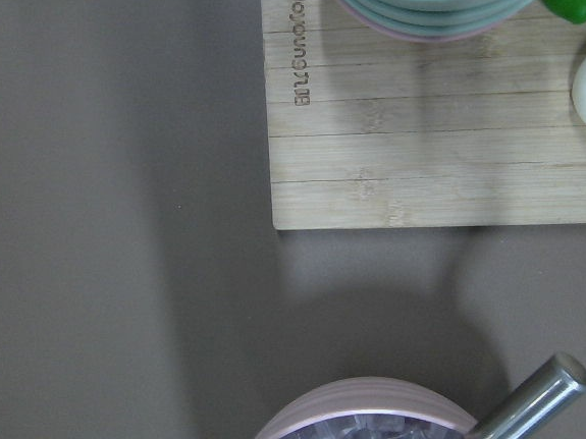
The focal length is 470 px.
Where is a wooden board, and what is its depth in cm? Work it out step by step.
Pixel: (462, 132)
Edge pixels: (266, 89), (569, 89)
Apparent size = 569 - 266 = 303 px
True size ~ 19.4 cm
Depth = focal length * true size / apparent size = 470 * 19.4 / 303 = 30.1 cm
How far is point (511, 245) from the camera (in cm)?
32.8
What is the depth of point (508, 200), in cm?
31.2
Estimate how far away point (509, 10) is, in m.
0.216
